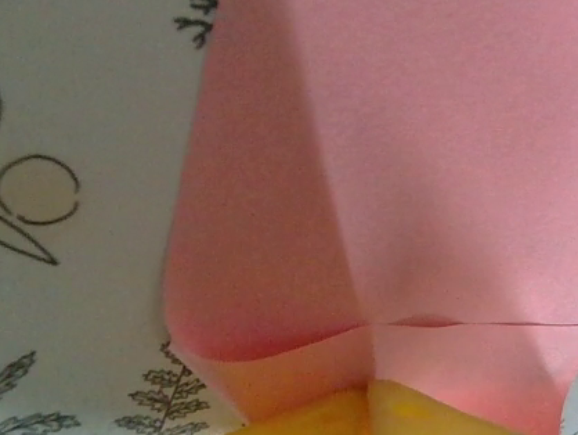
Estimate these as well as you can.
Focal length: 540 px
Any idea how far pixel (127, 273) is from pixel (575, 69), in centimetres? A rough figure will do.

Best guess: 7 cm.

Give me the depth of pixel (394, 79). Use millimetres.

The depth is 67 mm.

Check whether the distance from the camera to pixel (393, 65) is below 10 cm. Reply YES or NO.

YES.

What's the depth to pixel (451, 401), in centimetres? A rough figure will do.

It's roughly 10 cm from the lens.

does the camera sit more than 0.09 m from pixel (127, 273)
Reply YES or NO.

NO.

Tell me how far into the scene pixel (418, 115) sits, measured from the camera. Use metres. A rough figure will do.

Pixel (418, 115) sits about 0.07 m away.

